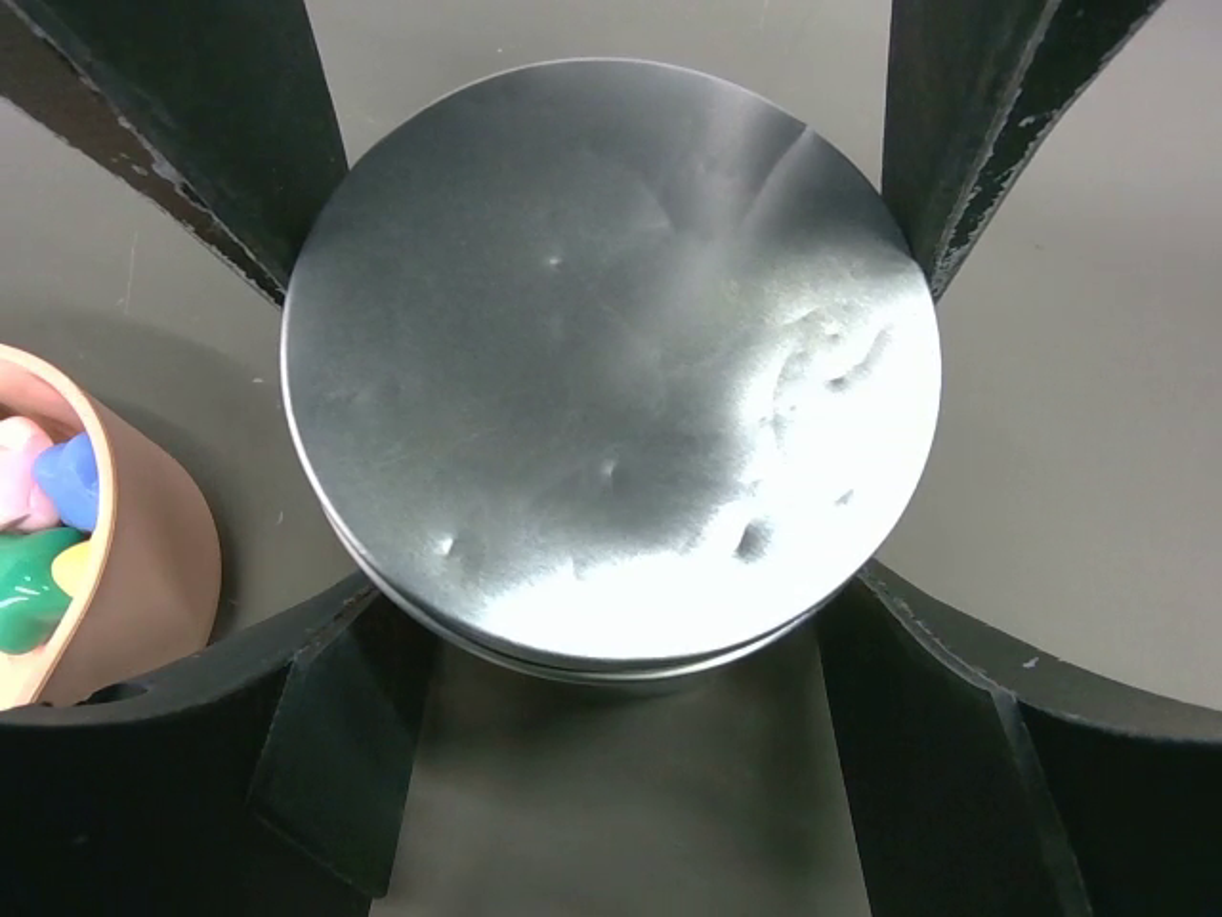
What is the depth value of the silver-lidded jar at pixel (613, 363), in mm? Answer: 93 mm
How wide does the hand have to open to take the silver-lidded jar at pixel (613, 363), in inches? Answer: 3.2 in
